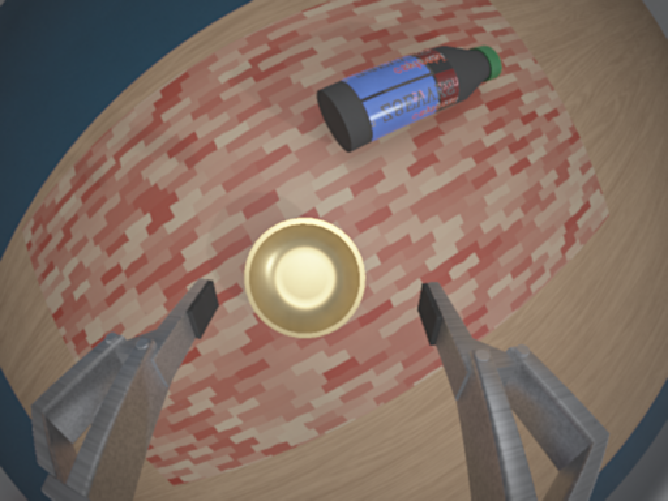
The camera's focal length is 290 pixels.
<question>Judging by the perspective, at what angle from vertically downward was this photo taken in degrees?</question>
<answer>4</answer>
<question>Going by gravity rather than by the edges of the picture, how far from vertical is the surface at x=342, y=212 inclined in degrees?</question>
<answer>90</answer>
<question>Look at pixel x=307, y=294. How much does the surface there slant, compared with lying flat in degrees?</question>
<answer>0</answer>
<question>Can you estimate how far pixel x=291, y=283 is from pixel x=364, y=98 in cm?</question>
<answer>12.6</answer>
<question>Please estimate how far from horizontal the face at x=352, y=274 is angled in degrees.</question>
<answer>54</answer>
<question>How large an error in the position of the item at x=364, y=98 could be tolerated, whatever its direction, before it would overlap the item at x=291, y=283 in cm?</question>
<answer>4.7</answer>
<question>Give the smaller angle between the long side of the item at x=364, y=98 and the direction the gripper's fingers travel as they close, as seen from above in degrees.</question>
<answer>30</answer>
